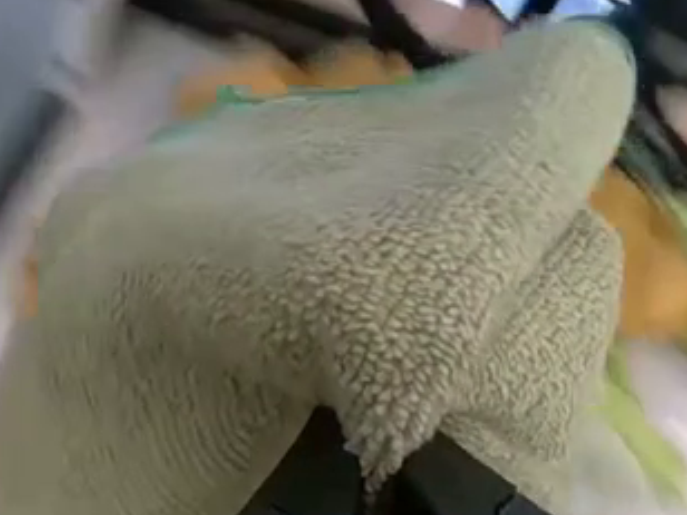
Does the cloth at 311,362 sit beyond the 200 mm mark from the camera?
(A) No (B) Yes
A
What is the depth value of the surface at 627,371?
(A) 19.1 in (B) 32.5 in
A
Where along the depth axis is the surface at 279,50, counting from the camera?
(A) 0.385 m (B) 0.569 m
B
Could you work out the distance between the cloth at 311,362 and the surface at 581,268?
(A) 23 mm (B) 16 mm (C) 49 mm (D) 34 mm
C
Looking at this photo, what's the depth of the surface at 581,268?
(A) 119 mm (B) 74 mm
A
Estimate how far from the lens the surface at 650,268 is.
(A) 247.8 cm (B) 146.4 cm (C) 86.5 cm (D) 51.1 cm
D
